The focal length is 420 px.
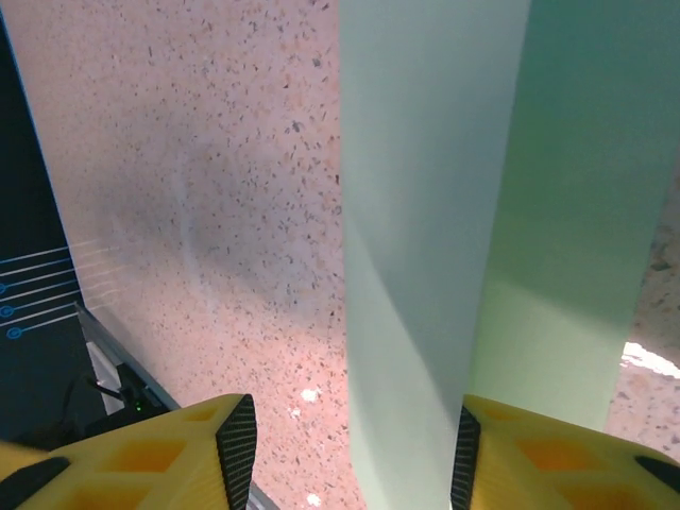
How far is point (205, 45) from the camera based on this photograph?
0.198 meters

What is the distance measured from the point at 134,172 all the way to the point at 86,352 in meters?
0.522

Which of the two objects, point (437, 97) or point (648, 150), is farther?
point (437, 97)

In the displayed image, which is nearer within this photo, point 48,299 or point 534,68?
point 534,68

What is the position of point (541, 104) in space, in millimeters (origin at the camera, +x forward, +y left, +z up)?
(101, -49, 38)

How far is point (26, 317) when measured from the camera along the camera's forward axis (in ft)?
2.060

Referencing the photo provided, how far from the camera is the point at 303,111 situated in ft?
0.531

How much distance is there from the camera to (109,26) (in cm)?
27.3

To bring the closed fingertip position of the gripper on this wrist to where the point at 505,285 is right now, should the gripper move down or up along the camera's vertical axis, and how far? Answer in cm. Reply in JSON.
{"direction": "up", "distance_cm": 2.7}

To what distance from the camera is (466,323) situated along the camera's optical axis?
13.5cm

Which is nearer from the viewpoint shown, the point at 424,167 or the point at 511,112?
the point at 511,112

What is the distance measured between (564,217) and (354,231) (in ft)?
0.248

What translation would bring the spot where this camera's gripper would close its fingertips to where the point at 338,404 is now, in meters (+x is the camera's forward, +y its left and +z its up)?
(0.107, 0.003, -0.035)

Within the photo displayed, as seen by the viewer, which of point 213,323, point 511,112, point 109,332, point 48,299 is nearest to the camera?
point 511,112

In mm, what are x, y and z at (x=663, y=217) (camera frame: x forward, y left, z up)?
(89, -70, 9)

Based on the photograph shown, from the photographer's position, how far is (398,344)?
0.525 ft

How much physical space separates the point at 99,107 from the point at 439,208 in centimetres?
32.0

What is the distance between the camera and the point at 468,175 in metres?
0.120

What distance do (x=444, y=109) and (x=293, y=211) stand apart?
0.277 ft

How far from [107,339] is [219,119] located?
47.3cm

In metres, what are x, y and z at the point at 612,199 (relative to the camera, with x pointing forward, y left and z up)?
(0.095, -0.063, 0.014)

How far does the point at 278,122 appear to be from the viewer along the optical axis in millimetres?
174

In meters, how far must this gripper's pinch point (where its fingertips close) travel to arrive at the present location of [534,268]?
0.064

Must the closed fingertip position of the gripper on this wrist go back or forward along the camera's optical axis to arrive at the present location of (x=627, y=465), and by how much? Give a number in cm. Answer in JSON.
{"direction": "back", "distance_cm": 3.3}

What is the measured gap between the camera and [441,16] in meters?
0.113

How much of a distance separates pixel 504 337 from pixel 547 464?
2.40 inches

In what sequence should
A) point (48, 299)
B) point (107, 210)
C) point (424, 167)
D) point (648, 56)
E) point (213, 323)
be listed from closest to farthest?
point (648, 56), point (424, 167), point (213, 323), point (107, 210), point (48, 299)
